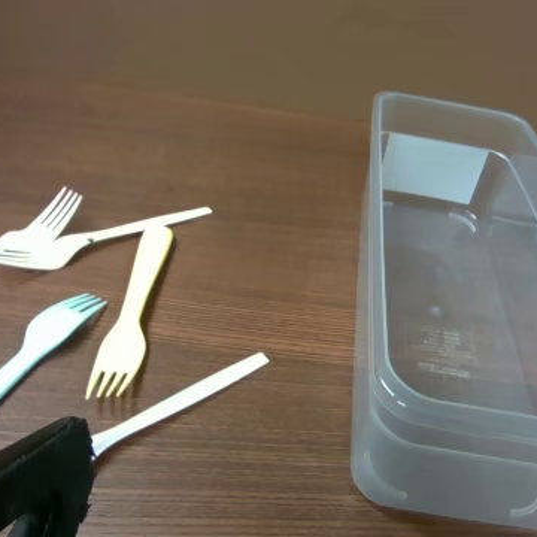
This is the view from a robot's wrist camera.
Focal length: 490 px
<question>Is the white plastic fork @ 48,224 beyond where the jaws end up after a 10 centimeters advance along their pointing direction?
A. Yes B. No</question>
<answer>A</answer>
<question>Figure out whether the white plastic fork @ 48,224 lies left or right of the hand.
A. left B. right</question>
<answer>A</answer>
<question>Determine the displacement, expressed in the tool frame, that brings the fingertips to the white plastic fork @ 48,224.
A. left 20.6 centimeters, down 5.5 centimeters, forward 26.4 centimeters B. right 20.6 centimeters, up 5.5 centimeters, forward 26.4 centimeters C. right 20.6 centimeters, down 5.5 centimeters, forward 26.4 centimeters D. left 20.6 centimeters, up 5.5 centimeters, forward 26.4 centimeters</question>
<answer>A</answer>
